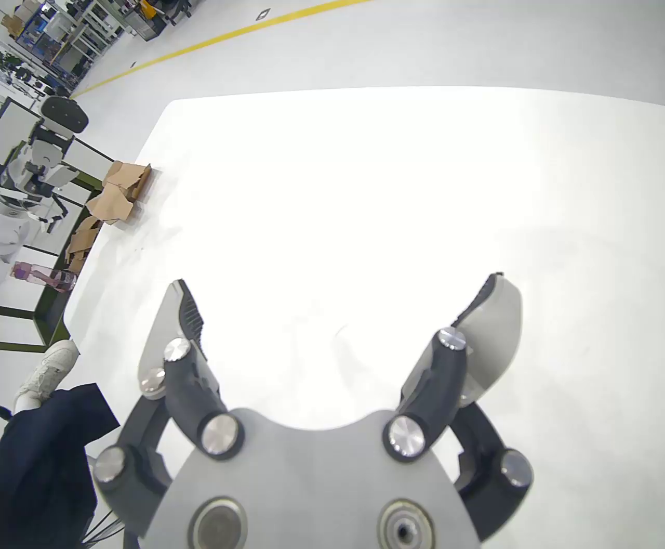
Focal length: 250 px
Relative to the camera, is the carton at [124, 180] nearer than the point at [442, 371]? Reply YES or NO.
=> NO.
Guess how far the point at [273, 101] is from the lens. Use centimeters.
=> ~40.9 centimeters.
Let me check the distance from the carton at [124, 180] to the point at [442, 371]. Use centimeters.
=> ~69.5 centimeters.
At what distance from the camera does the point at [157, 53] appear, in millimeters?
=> ~2704 millimeters.
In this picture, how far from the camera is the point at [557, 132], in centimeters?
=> ~20.8 centimeters.
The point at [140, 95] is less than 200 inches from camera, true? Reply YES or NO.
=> YES.
